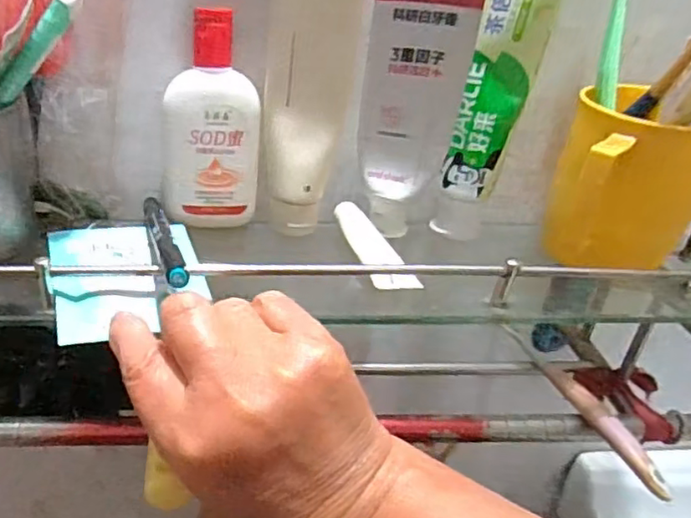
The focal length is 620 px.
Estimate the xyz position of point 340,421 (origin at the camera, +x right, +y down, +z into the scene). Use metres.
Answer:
(-0.004, 0.068, 0.253)

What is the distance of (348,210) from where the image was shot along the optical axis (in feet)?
1.394

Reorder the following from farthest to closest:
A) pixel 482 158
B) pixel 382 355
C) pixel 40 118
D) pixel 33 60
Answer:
pixel 382 355, pixel 482 158, pixel 40 118, pixel 33 60

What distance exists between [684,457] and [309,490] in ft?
1.857

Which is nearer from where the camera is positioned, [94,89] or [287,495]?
[287,495]

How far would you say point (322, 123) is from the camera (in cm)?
39.2

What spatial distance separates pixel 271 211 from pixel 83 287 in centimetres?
14.5

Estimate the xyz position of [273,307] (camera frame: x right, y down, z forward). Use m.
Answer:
(-0.033, 0.022, 0.270)

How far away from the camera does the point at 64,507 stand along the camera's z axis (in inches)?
22.93

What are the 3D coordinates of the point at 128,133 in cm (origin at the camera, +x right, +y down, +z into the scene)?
(-14.6, -8.2, 40.5)

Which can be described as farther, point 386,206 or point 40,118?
point 386,206

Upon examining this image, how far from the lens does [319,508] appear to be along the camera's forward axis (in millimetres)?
249

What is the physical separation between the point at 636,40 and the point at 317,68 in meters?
0.218

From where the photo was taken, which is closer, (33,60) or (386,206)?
(33,60)

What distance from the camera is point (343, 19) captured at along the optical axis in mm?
367

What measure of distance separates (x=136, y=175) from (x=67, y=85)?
0.235ft

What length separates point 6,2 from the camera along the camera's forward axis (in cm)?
31.8

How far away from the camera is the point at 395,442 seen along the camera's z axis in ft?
0.912

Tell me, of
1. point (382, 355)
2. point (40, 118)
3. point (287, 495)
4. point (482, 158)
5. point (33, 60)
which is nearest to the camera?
point (287, 495)

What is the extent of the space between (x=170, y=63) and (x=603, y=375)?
37.1 cm

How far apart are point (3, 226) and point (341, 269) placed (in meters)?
0.198

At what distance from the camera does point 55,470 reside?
1.880 feet

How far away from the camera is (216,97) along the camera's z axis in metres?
0.380
